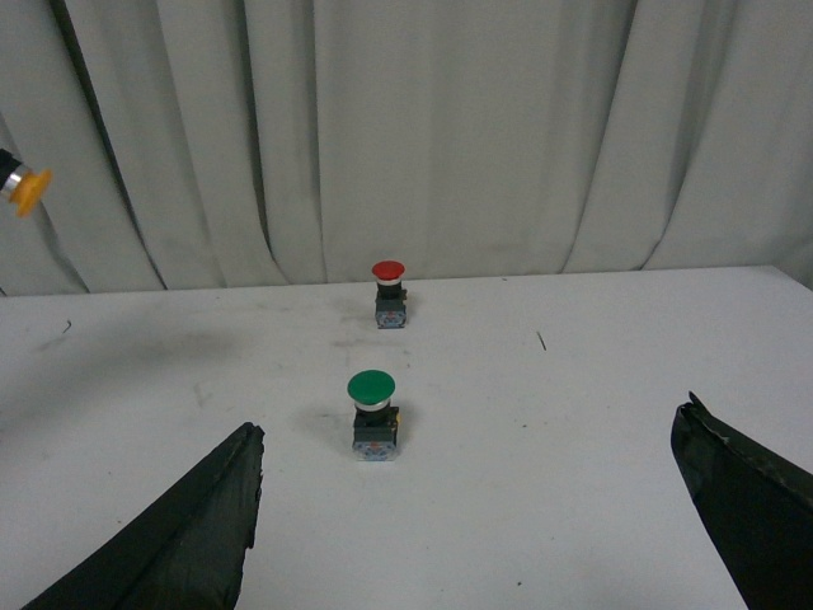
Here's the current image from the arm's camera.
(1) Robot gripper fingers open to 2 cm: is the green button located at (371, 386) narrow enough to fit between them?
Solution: nope
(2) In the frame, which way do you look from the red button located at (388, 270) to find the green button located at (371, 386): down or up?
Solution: down
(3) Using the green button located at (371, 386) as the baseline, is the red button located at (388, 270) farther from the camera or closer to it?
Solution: farther
